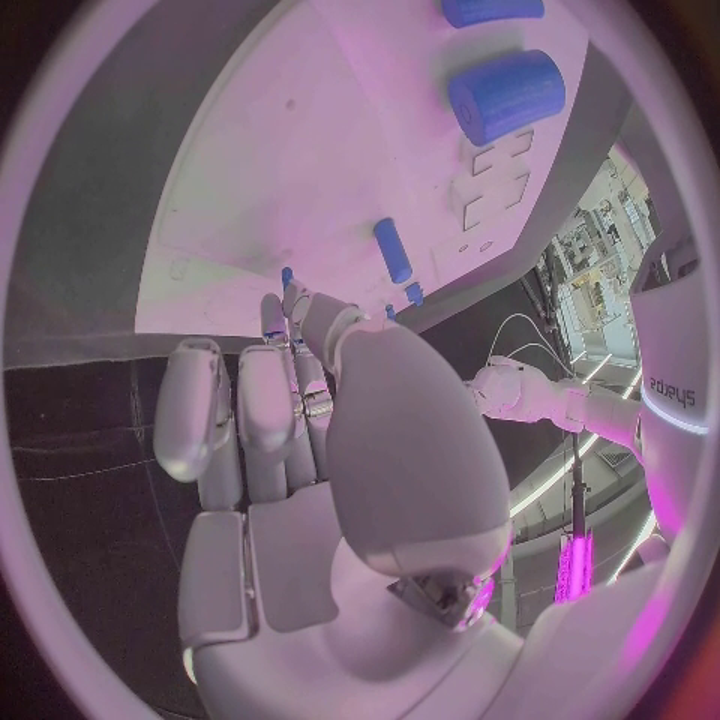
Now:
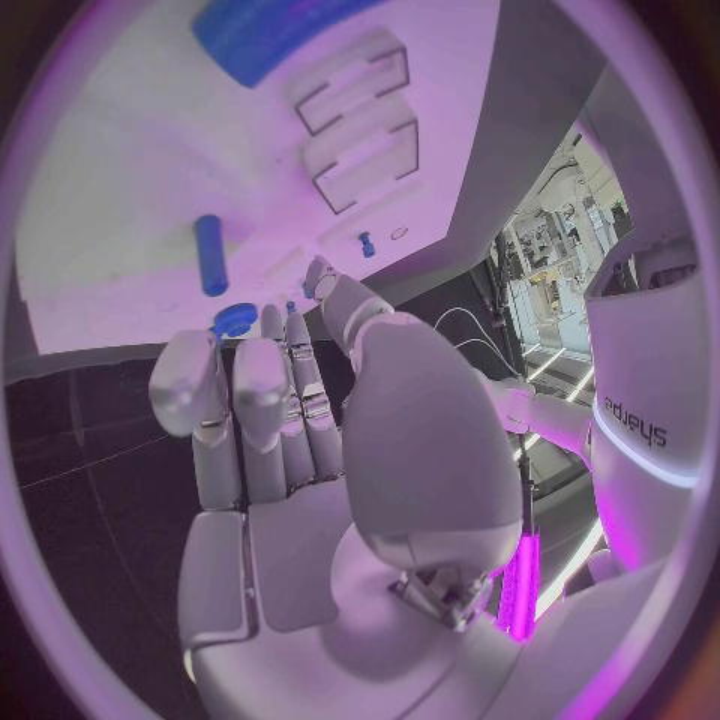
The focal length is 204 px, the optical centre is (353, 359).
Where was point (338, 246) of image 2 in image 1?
[445, 255]
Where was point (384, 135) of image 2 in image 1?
[510, 181]
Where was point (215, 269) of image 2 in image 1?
[401, 260]
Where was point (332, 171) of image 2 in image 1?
[477, 201]
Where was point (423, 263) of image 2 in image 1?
[490, 272]
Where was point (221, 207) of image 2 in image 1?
[395, 214]
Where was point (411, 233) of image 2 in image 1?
[492, 246]
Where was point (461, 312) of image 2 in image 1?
[520, 318]
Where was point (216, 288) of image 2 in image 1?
[403, 276]
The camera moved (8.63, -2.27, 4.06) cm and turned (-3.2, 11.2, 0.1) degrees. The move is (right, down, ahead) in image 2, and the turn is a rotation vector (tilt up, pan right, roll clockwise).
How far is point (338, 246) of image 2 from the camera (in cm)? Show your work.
Same point in image 1: (445, 255)
Lens distortion: too large to triangulate
Depth by eye ≈ 21.1 cm
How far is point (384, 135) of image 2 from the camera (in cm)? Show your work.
Same point in image 1: (510, 181)
Lens distortion: too large to triangulate
Depth by eye ≈ 8.8 cm
